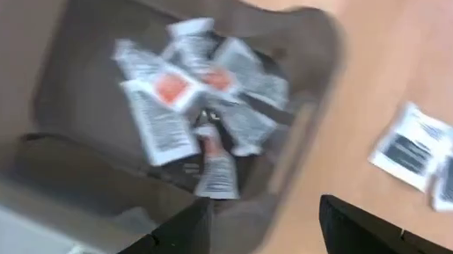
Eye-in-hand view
The side offset from the fingertips to the white packet at 412,151 works out to 0.128 meters right.
From the end effector fingertips to the brown tray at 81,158 it is 0.169 meters.
The fingertips would come level with the white packet at 412,151 after a forward move of 0.116 meters.
